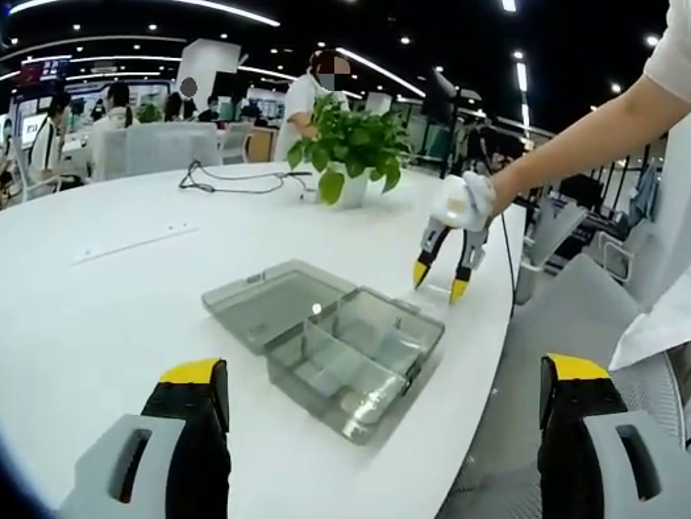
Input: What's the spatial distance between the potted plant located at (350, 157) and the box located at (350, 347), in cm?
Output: Approximately 54.2 cm
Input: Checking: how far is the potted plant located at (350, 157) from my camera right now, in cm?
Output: Approximately 68.9 cm
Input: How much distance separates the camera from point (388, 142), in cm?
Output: Approximately 68.5 cm
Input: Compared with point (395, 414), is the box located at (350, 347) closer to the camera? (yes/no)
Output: No
